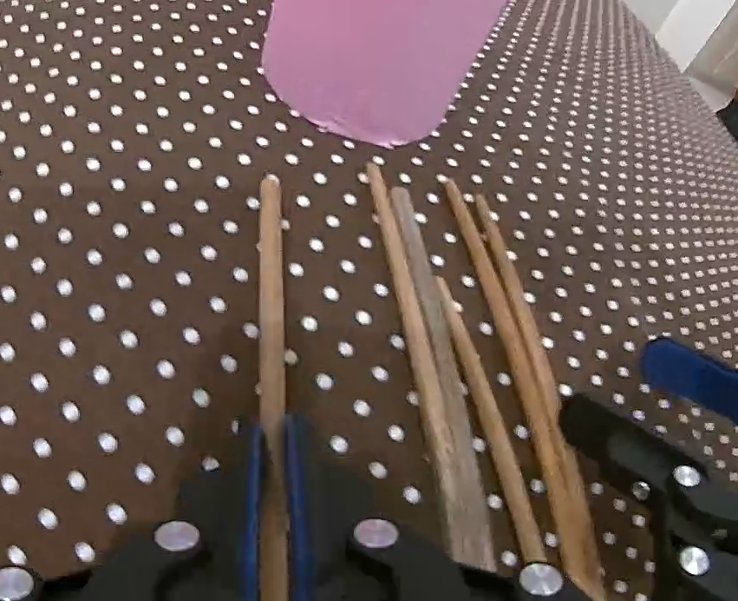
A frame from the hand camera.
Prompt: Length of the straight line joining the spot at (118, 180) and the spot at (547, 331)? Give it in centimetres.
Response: 14.8 cm.

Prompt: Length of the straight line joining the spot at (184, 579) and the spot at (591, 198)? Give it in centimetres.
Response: 22.3 cm.

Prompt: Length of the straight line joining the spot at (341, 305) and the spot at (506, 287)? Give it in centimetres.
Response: 6.1 cm.

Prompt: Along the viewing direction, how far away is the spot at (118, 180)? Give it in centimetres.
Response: 14.5 cm.

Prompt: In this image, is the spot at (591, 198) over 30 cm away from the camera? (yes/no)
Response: No.

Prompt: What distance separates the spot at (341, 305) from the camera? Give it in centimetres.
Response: 15.2 cm.

